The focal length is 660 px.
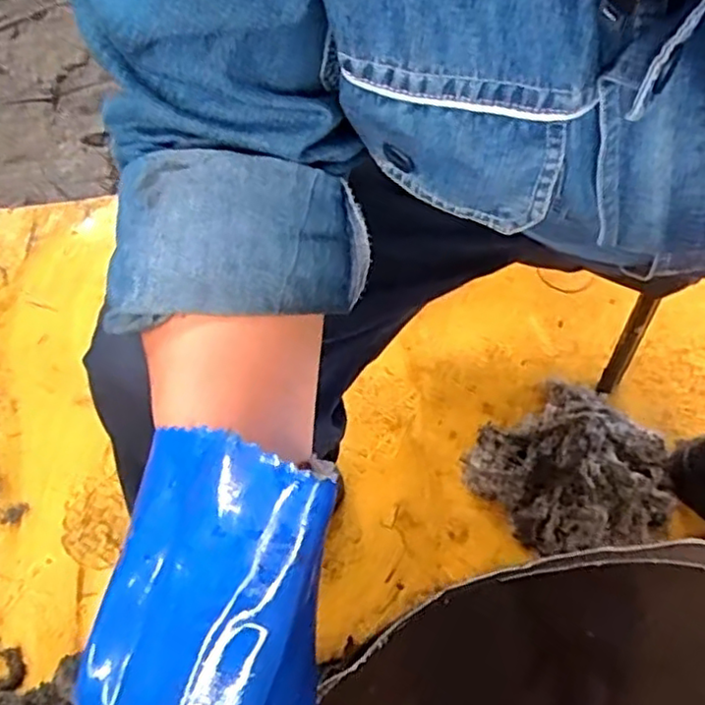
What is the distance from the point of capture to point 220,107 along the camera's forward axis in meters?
0.285

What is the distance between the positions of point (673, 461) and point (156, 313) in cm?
63.1

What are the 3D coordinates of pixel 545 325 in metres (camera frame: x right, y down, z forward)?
(0.238, -0.033, 0.829)

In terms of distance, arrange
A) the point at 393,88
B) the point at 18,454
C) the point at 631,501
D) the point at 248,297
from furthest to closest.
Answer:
the point at 18,454 → the point at 631,501 → the point at 248,297 → the point at 393,88

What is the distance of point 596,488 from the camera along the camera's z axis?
0.670 meters

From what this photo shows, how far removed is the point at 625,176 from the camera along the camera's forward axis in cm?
27.7

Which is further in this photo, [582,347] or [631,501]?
[582,347]

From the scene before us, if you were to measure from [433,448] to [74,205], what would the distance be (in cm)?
55.5

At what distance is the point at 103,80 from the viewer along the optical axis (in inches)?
36.94

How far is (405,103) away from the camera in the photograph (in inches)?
9.90

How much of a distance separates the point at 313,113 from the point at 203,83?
0.048 m

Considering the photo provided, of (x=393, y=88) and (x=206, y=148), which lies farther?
(x=206, y=148)

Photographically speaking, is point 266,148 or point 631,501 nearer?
point 266,148

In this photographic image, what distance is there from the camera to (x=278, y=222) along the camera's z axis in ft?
0.923

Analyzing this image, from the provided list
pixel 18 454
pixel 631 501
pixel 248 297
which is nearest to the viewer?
pixel 248 297

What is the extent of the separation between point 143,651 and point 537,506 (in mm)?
556

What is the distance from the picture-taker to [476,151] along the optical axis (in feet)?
0.821

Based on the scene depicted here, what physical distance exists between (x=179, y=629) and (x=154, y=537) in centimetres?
3.6

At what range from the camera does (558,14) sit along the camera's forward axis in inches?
8.85

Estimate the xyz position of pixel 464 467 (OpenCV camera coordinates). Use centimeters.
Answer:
(12.1, 12.5, 73.2)

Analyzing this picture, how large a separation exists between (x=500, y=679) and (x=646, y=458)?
35.7 centimetres

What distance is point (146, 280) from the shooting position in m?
0.275

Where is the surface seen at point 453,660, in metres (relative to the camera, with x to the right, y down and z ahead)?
(0.064, 0.194, 0.428)
